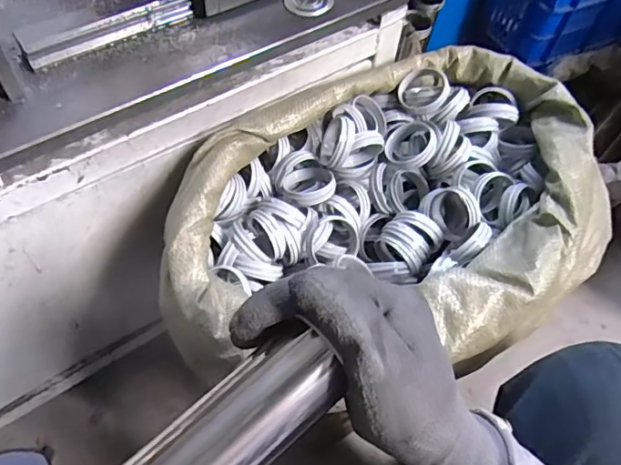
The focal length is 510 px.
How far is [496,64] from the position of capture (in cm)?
64.8

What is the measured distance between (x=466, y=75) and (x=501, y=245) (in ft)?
0.85

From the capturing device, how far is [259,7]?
0.56 meters

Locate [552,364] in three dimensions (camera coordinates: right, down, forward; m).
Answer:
(0.207, 0.113, 0.447)

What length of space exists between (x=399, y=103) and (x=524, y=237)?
0.23 m

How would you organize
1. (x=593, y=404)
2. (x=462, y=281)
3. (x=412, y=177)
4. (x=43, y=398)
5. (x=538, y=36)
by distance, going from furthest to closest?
(x=538, y=36) > (x=43, y=398) > (x=412, y=177) > (x=462, y=281) > (x=593, y=404)

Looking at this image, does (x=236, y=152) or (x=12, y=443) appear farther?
(x=12, y=443)

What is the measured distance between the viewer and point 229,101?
540mm

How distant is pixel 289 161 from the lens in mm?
571

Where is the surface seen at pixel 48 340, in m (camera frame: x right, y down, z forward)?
(-0.335, 0.138, 0.654)

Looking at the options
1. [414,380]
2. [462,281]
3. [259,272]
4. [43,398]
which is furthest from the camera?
[43,398]

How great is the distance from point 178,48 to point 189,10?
5.0cm

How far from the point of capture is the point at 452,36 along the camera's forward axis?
3.639ft

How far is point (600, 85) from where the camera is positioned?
1167 millimetres

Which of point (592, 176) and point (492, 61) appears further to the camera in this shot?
point (492, 61)

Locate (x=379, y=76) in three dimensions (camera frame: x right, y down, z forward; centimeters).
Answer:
(8.2, -18.6, 61.1)

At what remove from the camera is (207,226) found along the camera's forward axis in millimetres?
496

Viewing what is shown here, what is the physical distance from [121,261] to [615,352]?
527mm

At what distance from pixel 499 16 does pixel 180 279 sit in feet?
3.24

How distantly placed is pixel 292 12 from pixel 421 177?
0.24 m

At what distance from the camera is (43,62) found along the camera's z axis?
47.5 cm

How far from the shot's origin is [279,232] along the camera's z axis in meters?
0.54

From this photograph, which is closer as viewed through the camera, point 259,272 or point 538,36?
point 259,272
